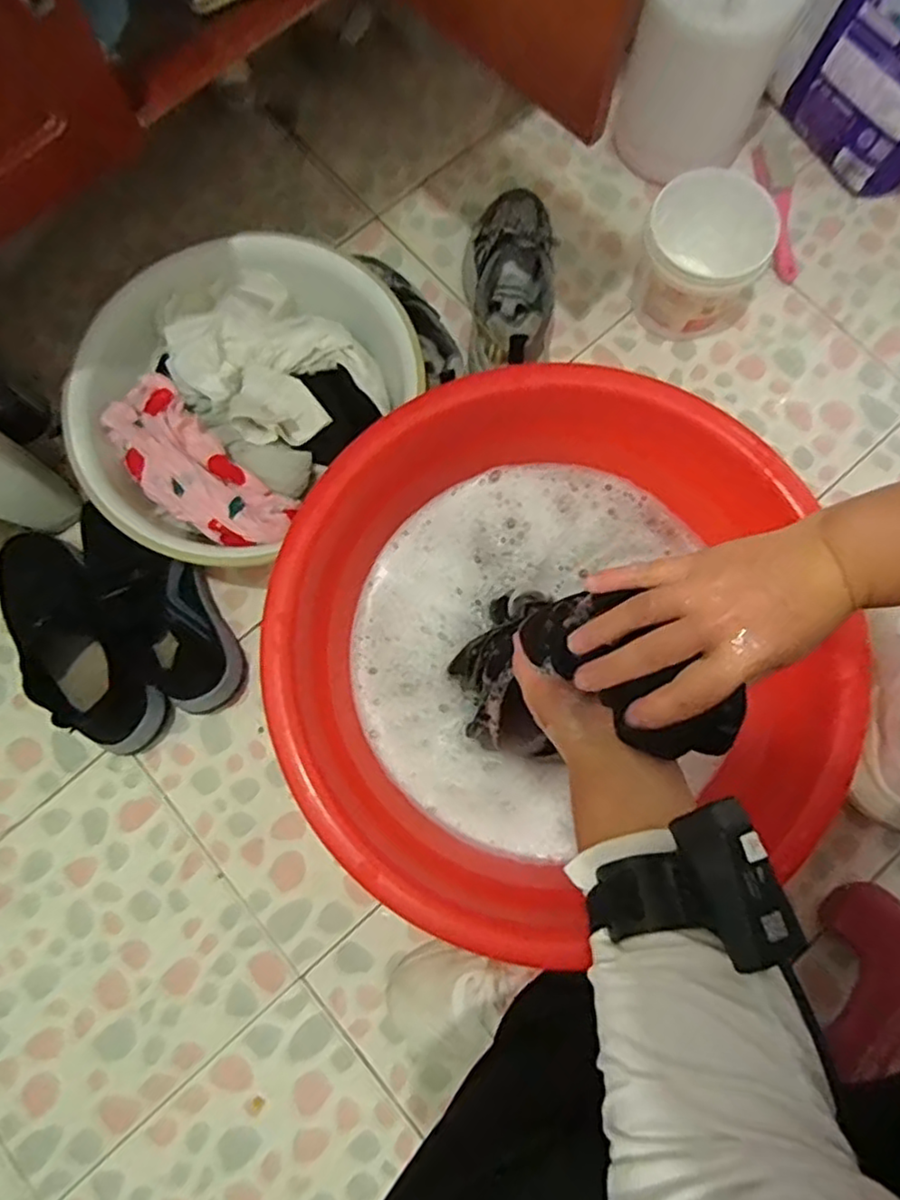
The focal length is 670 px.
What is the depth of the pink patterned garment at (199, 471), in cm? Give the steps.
Opposite edges: (120, 400), (275, 547)
Actual size ~ 19.7 cm
Apparent size = sqrt((275 - 120)**2 + (547 - 400)**2) = 214 px
Depth = focal length * actual size / apparent size = 670 * 19.7 / 214 = 61.7 cm
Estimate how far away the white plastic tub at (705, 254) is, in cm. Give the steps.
Opposite edges: (706, 167), (706, 335)
Actual size ~ 17.6 cm
Apparent size = 335 - 167 = 168 px
Depth = focal length * actual size / apparent size = 670 * 17.6 / 168 = 70.2 cm
